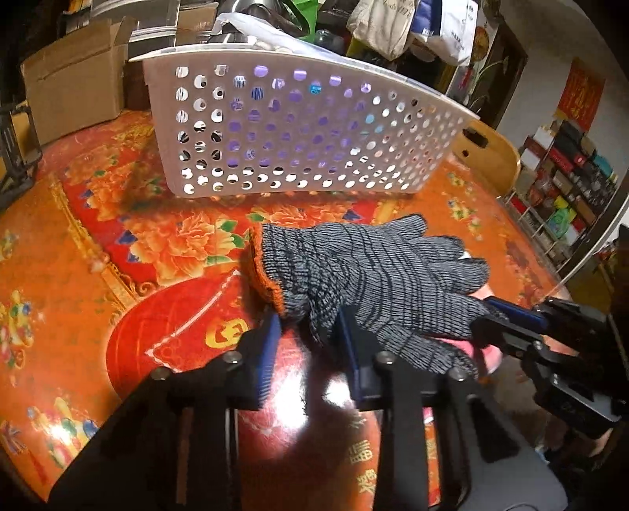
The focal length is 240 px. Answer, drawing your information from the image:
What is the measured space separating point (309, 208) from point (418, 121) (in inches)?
4.79

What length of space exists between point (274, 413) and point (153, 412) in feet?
0.23

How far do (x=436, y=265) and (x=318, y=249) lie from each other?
0.283ft

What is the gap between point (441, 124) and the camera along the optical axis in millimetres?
170

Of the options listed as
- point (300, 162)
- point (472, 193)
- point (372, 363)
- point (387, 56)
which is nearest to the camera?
point (372, 363)

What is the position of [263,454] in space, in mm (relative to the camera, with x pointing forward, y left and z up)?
(85, 21, -101)

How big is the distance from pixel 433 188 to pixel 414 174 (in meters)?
0.10

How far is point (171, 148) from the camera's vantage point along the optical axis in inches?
5.27

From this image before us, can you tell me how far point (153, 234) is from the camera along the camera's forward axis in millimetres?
157

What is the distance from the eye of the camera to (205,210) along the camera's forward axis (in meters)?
0.18

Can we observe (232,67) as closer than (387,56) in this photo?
Yes

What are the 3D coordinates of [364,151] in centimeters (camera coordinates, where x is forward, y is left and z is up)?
(17.8, -4.5, 7.8)

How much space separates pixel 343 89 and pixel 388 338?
0.490ft

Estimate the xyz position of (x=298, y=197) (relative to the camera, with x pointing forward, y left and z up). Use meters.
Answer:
(0.216, 0.008, 0.046)

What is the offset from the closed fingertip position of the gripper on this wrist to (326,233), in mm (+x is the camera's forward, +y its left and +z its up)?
(25, -13, 44)

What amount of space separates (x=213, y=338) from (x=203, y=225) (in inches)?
3.49

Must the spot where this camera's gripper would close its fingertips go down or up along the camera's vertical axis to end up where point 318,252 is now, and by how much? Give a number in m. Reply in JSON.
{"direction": "up", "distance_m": 0.032}

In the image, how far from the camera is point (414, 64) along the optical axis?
2.318ft

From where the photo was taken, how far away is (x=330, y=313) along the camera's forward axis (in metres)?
0.12

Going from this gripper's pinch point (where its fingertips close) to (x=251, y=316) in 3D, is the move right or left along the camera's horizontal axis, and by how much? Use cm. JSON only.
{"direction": "left", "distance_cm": 3.3}

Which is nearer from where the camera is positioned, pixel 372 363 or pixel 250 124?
pixel 372 363

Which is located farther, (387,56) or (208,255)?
(387,56)

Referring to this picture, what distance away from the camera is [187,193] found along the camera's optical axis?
0.17m

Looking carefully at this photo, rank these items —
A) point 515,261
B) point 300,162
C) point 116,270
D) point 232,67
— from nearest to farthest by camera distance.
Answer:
point 232,67
point 116,270
point 300,162
point 515,261

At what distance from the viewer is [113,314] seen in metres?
0.11

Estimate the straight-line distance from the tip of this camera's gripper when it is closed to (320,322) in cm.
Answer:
1.5

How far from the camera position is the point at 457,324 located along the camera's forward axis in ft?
0.41
